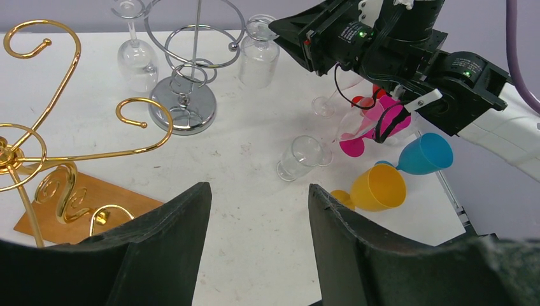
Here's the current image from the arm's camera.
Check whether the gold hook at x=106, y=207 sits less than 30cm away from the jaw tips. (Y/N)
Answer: N
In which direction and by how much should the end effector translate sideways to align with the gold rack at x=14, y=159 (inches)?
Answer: Something like 7.8in to the left.
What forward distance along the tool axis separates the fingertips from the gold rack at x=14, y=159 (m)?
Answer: About 0.052m.
